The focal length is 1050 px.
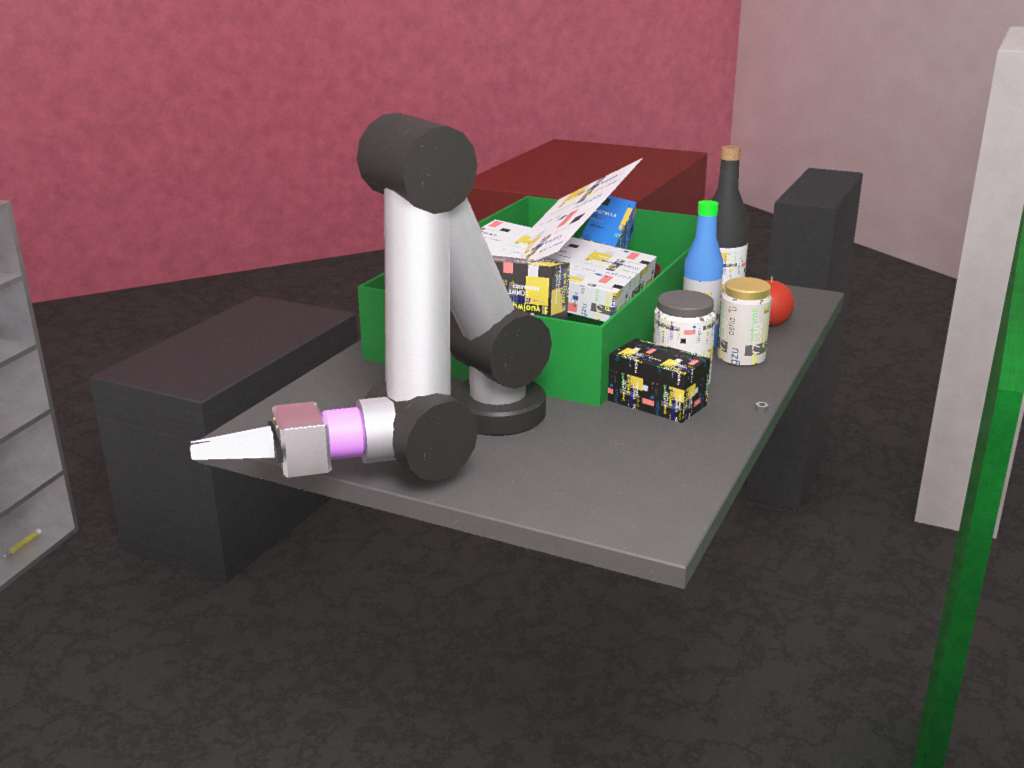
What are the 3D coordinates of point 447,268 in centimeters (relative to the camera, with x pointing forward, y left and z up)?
(125.6, 7.7, 13.8)

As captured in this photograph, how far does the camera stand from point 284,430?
1180mm

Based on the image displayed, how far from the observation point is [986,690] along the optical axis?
2.279 metres

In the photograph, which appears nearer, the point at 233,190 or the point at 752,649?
the point at 752,649

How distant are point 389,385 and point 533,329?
0.740ft

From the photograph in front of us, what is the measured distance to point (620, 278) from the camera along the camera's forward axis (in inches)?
65.92

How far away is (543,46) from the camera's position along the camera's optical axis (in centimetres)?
521.7

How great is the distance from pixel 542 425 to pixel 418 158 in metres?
0.425

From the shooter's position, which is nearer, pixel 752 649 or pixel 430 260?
pixel 430 260

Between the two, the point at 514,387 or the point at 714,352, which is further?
the point at 714,352

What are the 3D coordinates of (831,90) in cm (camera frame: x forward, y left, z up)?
(520.4, -157.8, 145.0)

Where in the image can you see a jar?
[744,321]

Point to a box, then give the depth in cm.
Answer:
(658, 379), 144.1 cm

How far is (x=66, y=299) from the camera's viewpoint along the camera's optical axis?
4.585 meters

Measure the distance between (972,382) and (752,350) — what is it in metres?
1.353

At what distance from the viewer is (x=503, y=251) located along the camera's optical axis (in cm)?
174.3

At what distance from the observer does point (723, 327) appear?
160.7cm

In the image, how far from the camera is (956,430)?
108.18 inches

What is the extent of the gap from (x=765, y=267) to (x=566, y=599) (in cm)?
277.4
